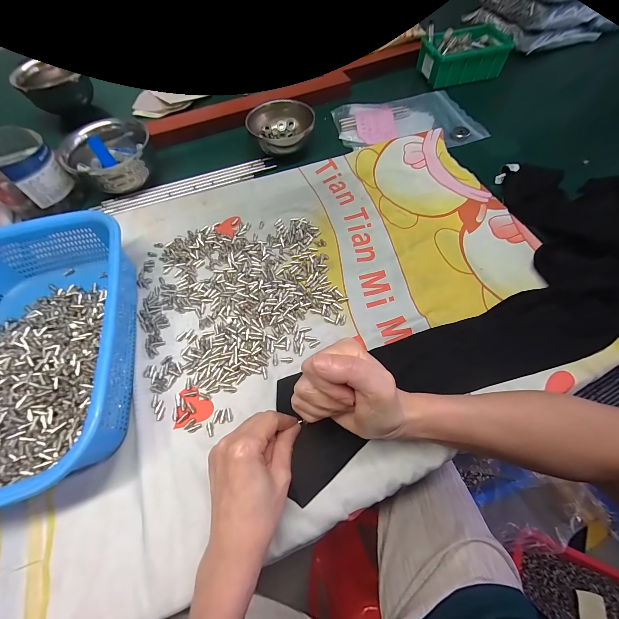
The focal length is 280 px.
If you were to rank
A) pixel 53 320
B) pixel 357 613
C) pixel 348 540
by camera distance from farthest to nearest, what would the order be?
pixel 348 540 > pixel 357 613 > pixel 53 320

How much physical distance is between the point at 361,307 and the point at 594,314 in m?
0.230

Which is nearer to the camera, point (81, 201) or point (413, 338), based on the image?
point (413, 338)

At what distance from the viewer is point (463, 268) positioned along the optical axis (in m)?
0.337

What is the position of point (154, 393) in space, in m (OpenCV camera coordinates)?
(-0.163, 0.088, 0.288)

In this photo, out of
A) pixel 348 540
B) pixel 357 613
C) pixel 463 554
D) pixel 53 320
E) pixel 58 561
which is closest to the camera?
pixel 58 561

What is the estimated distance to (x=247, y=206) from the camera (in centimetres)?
40.6

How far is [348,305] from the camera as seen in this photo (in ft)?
1.069

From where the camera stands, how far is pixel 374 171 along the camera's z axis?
0.426 metres

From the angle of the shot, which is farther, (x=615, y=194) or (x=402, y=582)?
(x=402, y=582)

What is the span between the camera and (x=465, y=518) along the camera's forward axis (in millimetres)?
396

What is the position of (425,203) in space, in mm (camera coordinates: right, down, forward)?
(166, -153, 396)

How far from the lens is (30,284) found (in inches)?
13.93

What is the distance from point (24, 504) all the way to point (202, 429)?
158mm

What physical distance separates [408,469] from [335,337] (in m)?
0.141

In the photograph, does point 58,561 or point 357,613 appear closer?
point 58,561

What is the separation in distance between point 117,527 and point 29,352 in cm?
20.7

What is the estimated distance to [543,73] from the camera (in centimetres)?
56.7

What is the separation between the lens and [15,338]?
0.313 meters

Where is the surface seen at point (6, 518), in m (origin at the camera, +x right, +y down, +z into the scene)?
(-0.264, 0.182, 0.240)

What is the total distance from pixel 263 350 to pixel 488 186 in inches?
15.87

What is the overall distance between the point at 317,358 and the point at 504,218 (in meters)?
0.353

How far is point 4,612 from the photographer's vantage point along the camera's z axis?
217 millimetres
